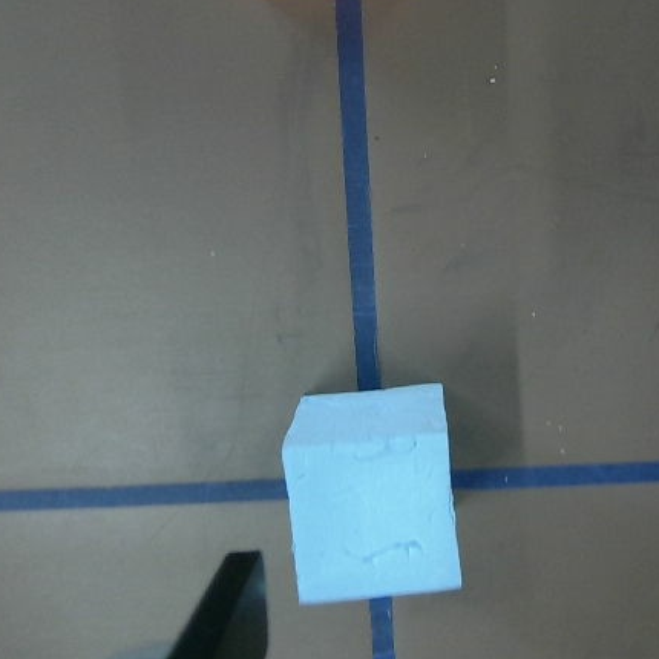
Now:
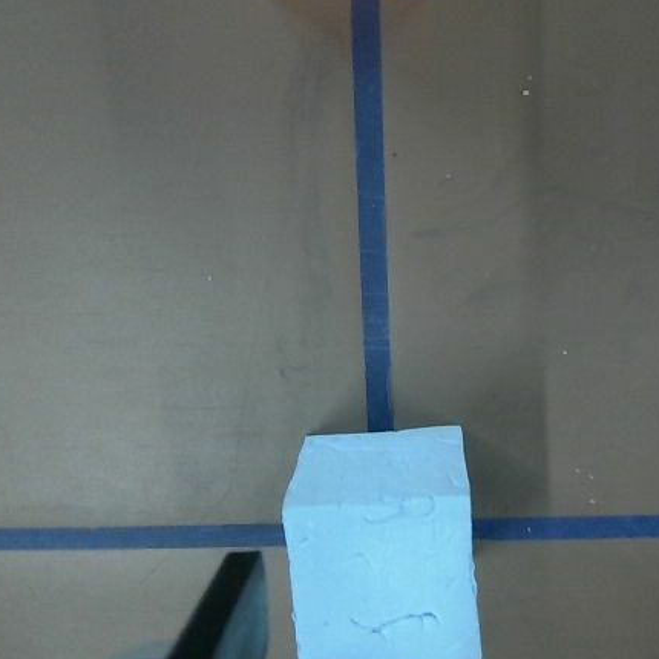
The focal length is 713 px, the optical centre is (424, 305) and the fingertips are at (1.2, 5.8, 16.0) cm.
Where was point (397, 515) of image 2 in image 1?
[383, 452]
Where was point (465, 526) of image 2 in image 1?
[443, 461]
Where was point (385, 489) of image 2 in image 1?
[373, 431]
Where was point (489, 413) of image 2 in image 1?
[467, 372]
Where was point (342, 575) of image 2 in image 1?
[335, 508]
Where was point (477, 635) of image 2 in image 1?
[457, 561]
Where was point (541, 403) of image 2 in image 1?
[514, 362]
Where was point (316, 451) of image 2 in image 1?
[311, 407]
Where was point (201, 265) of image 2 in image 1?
[205, 243]
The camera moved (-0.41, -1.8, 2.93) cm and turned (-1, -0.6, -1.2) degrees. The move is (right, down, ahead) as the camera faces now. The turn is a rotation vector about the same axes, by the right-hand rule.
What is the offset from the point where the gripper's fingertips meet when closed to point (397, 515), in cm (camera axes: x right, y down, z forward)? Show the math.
Same point in image 1: (383, 452)
Lens distortion: small
Without the rotation = (383, 452) rotated by (1, 0.6, 1.2) degrees = (388, 438)
Shift in y = 438 - 515 = -77 px
Pixels from centre = 438 - 305 = 133 px
Depth = (focal length * move down - pixels from centre * move ahead) / shift = (713 * (-1.8) - 133 * 2.93) / (-77) = (-1283.4 - 389.69) / (-77) = -1673.09 / (-77) = 21.7 cm
Right of the camera = (x - centre x) * depth / focal length = (397 - 424) * 21.7 / 713 = -0.8 cm
Down from the camera = (y - centre y) * depth / focal length = (515 - 305) * 21.7 / 713 = 6.4 cm
Offset = (right, down, depth) - fingertips = (-0.8, 6.4, 21.7) - (1.2, 5.8, 16.0) = (-2.0, 0.6, 5.7) cm
Between the fingers? no
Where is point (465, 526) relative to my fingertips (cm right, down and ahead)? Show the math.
Same point in image 1: (443, 461)
Lens distortion: small
Without the rotation = (443, 461) rotated by (1, 0.6, 1.2) degrees = (447, 448)
Shift in y = 448 - 526 = -78 px
Pixels from centre = 448 - 305 = 143 px
Depth = (focal length * move down - pixels from centre * move ahead) / shift = (713 * (-1.8) - 143 * 2.93) / (-78) = (-1283.4 - 418.99) / (-78) = -1702.39 / (-78) = 21.8 cm
Right of the camera = (x - centre x) * depth / focal length = (465 - 424) * 21.8 / 713 = 1.3 cm
Down from the camera = (y - centre y) * depth / focal length = (526 - 305) * 21.8 / 713 = 6.8 cm
Offset = (right, down, depth) - fingertips = (1.3, 6.8, 21.8) - (1.2, 5.8, 16.0) = (0.1, 1.0, 5.8) cm
Between the fingers? no
